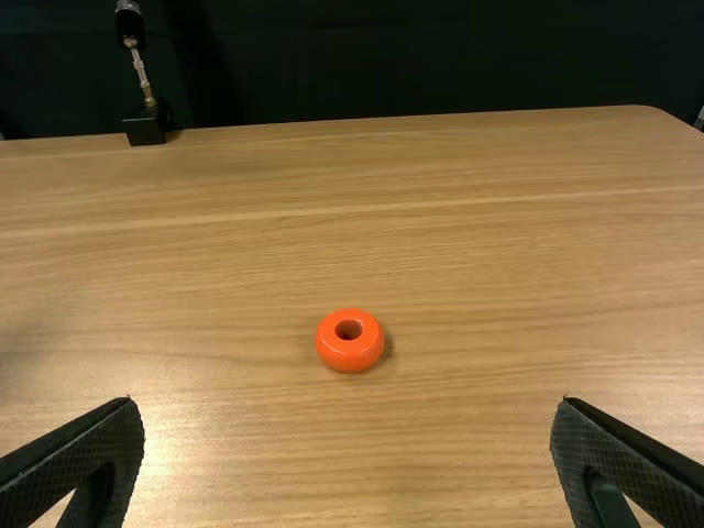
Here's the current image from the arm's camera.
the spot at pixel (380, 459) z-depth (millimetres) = 224
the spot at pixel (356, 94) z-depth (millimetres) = 687
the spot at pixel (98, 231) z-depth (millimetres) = 401
